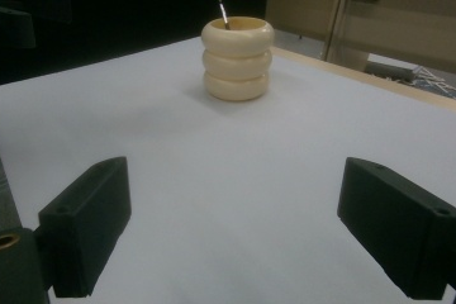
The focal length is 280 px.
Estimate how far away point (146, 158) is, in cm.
30.6
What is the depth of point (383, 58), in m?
1.986
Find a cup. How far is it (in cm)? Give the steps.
Location: (238, 58)
Endpoints: (203, 58), (271, 58)
Apparent size = 271 - 203 = 68 px
Physical size ≈ 9.6 cm
Distance from the camera = focal length * physical size / apparent size = 280 * 9.6 / 68 = 39.5 cm
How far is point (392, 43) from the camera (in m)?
1.406
